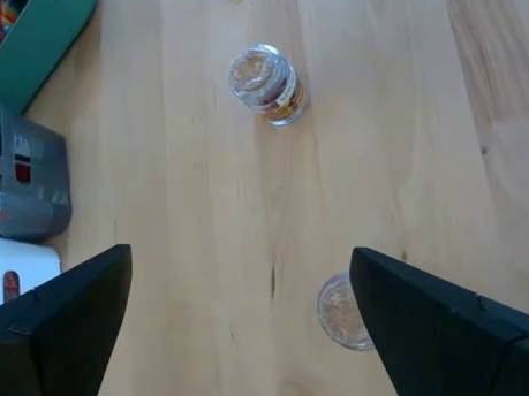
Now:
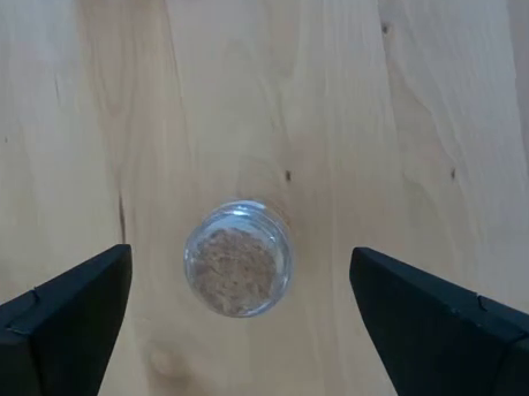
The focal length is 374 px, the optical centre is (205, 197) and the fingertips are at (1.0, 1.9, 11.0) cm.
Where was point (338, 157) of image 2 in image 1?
[447, 245]
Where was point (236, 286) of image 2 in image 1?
[352, 321]
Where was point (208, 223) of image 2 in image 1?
[336, 277]
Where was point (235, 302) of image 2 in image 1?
[352, 333]
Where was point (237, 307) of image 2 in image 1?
[354, 338]
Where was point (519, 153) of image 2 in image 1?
out of view
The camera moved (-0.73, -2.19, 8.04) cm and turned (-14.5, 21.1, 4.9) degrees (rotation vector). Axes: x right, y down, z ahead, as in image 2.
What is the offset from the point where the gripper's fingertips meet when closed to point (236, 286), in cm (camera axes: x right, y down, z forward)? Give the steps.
Match in image 1: (352, 321)
Lens distortion: small
Corrected for the turn = (352, 321) rotated by (14.5, -21.1, -4.9) degrees = (209, 210)
Parallax in y = 210 − 286 = -76 px
Pixels from centre = 210 − 197 = 13 px
Depth = (focal length × move down − pixels from centre × move ahead) ÷ parallax = (374 × (-2.19) − 13 × 8.04) ÷ (-76) = (-819.06 − 104.52) ÷ (-76) = -923.58 ÷ (-76) = 12.2 cm
Right of the camera = (x − centre x) × depth ÷ focal length = (236 − 205) × 12.2 ÷ 374 = 1.0 cm
Down from the camera = (y − centre y) × depth ÷ focal length = (286 − 197) × 12.2 ÷ 374 = 2.9 cm
From the fingertips = (right, down, depth) − fingertips = (1.0, 2.9, 12.2) − (1.0, 1.9, 11.0) = (0.0, 1.0, 1.2) cm
Between the fingers? maybe
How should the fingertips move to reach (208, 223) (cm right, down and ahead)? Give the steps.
Match in image 1: (336, 277)
Lens distortion: small
Corrected for the turn = (336, 277) rotated by (14.5, -21.1, -4.9) degrees = (194, 174)
Parallax in y = 174 − 223 = -49 px
Pixels from centre = 174 − 197 = -23 px
Depth = (focal length × move down − pixels from centre × move ahead) ÷ parallax = (374 × (-2.19) − (-23) × 8.04) ÷ (-49) = (-819.06 − (-184.92)) ÷ (-49) = -634.14 ÷ (-49) = 12.9 cm
Right of the camera = (x − centre x) × depth ÷ focal length = (208 − 205) × 12.9 ÷ 374 = 0.1 cm
Down from the camera = (y − centre y) × depth ÷ focal length = (223 − 197) × 12.9 ÷ 374 = 0.9 cm
From the fingertips = (right, down, depth) − fingertips = (0.1, 0.9, 12.9) − (1.0, 1.9, 11.0) = (-0.9, -1.0, 1.9) cm
Between the fingers? no
